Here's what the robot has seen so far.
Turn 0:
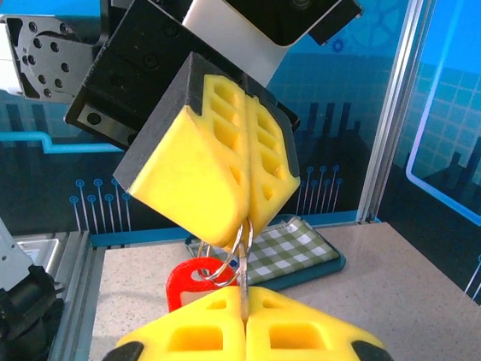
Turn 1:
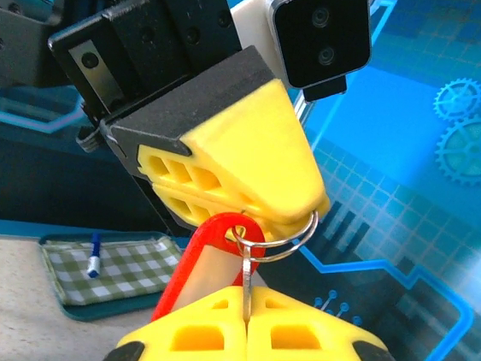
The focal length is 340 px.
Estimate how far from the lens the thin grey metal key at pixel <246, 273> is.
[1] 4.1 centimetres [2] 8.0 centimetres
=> 2
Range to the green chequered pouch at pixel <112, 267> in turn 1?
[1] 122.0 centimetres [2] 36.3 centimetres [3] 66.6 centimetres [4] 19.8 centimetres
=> 3
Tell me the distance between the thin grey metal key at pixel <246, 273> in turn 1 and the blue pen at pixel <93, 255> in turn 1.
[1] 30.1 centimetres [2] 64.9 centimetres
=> 2
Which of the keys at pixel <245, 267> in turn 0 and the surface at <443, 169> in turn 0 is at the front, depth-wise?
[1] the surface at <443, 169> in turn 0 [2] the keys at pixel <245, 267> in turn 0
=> 2
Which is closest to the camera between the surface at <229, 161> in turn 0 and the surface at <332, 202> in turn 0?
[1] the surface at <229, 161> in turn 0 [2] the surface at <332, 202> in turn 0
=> 1
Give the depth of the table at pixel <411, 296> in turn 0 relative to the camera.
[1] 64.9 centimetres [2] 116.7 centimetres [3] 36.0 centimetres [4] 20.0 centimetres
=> 1
